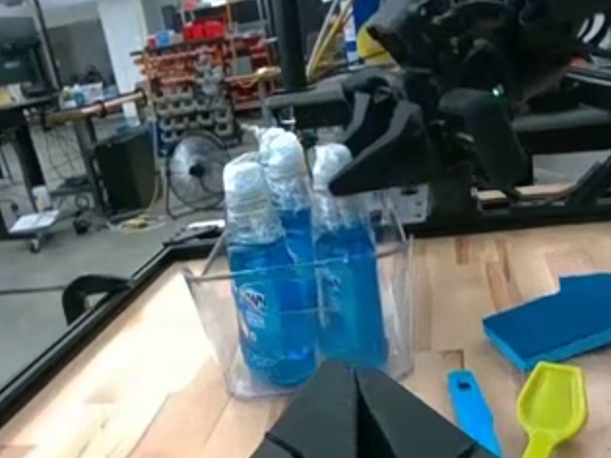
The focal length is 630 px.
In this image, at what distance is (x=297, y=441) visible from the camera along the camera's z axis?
7.3 cm

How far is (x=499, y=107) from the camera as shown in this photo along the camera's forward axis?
1.286 ft

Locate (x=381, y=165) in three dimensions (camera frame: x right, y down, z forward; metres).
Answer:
(0.048, -0.039, 0.403)

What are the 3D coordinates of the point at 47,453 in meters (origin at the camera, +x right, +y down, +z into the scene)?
(-0.163, 0.141, 0.383)

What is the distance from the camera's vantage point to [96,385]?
17.97 inches

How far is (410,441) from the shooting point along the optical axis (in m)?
0.07

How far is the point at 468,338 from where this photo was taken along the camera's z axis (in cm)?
46.1

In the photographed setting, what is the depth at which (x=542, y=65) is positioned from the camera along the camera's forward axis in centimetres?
42.3

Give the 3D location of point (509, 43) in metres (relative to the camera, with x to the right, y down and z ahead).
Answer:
(0.131, -0.118, 0.415)

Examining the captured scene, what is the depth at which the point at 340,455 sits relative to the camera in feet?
0.23

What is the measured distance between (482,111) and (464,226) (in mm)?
292

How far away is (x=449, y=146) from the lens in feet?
1.41

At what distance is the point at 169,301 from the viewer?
23.11 inches

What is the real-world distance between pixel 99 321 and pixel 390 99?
1.099ft
